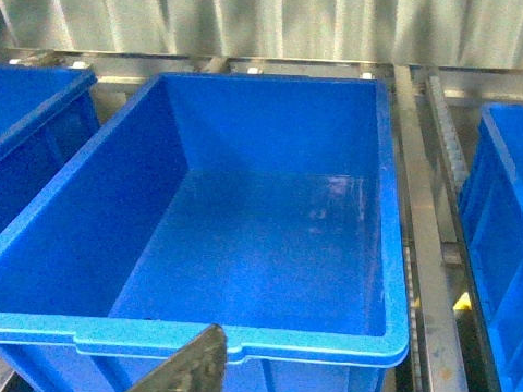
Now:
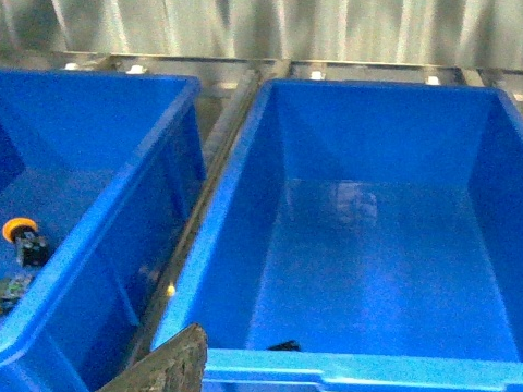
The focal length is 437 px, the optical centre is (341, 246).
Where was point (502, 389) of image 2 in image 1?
moved
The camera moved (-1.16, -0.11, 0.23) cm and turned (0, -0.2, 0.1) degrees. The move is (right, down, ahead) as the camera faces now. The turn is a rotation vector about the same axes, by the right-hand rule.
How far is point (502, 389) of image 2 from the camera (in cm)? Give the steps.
In image 1: it moved, so can't triangulate
Depth by eye ≈ 27.9 cm
